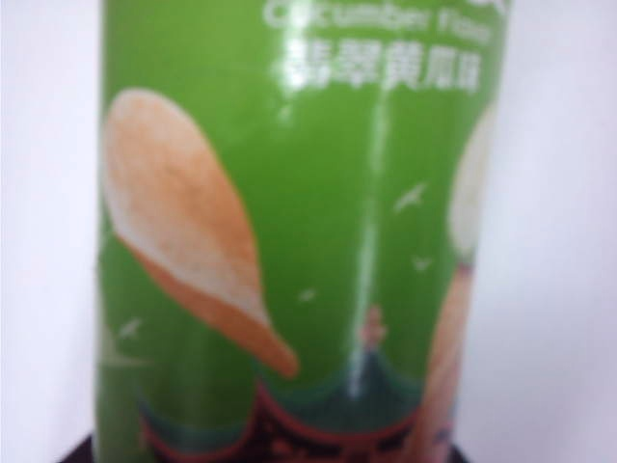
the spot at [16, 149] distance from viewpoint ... 133mm
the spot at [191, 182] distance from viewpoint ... 57mm
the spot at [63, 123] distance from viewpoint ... 129mm
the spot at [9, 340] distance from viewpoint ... 141mm
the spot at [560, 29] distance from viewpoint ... 104mm
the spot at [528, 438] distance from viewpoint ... 115mm
